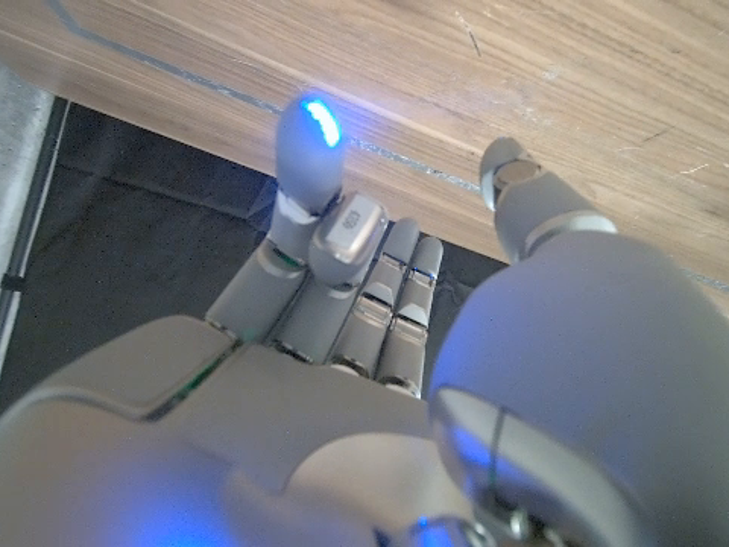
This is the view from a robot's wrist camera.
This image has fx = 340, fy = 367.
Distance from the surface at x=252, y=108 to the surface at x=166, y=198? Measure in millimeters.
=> 338 mm
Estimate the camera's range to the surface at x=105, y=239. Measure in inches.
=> 25.1 in
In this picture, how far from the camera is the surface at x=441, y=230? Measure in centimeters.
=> 64.2 cm
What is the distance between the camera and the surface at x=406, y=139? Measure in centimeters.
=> 37.3 cm
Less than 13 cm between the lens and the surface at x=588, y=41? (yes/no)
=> no
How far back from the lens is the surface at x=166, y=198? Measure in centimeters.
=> 65.0 cm
